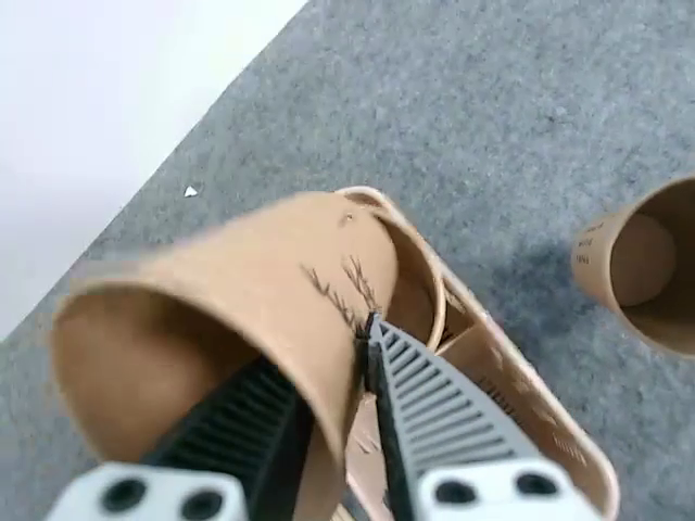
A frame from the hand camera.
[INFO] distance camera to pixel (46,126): 348 mm.
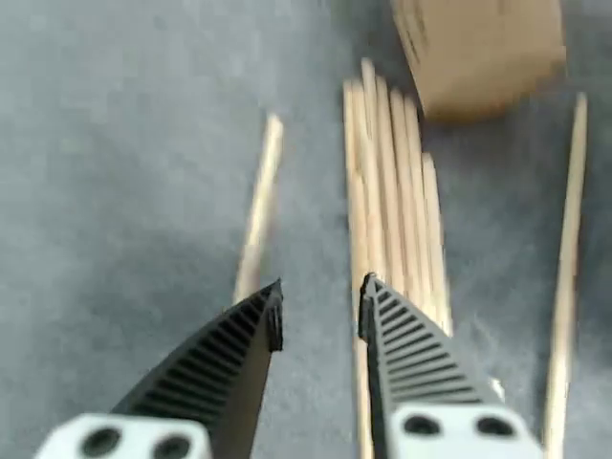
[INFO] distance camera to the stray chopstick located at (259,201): 215 mm.
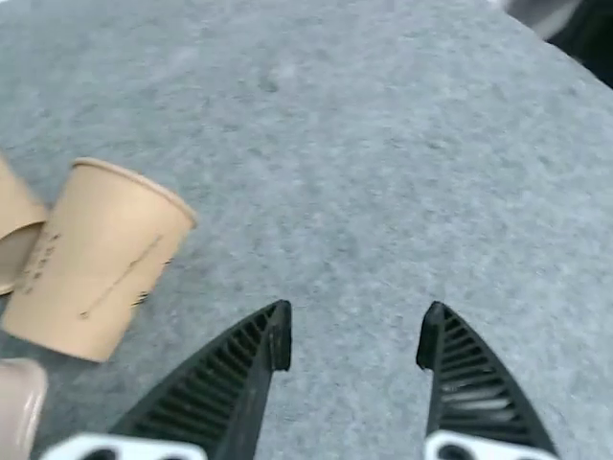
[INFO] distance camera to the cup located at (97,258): 197 mm.
